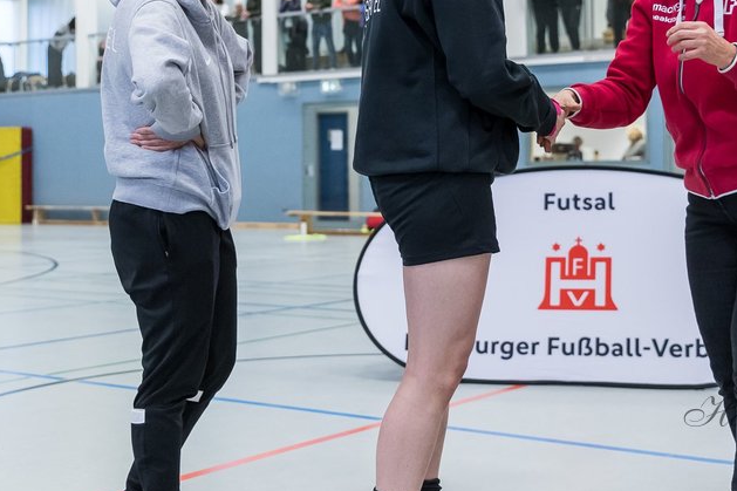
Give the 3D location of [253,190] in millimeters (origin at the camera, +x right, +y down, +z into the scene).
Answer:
(-2308, -1119, 24051)

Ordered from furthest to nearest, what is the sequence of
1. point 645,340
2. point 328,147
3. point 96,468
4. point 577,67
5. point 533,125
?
point 328,147
point 577,67
point 645,340
point 96,468
point 533,125

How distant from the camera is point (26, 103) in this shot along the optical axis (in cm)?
2726

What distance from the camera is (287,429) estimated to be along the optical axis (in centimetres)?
461

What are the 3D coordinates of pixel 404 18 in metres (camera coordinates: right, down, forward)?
(0.08, -0.51, 2.62)

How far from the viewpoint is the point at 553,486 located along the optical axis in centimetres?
372

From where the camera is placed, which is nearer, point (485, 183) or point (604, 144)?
point (485, 183)

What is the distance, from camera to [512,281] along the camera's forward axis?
5678 mm

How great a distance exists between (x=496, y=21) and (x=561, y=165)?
10.5ft

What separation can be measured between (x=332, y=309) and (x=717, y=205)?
6.07 m

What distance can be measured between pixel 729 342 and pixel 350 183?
1995 cm

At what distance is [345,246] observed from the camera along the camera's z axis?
17.2 meters

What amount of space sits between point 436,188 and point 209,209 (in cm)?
69

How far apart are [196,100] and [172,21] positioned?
0.20 m

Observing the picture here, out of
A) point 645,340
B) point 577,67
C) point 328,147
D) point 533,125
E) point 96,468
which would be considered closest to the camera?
point 533,125

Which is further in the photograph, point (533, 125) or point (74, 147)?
point (74, 147)

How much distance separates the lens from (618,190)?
217 inches

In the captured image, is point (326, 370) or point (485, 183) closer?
point (485, 183)

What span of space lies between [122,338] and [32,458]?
9.99 ft

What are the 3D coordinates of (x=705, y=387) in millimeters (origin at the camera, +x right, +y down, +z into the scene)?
(1515, 634, 5351)

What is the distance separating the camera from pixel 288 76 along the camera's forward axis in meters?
22.7

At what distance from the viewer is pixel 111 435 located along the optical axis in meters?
4.51

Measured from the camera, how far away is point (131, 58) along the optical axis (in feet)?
9.55
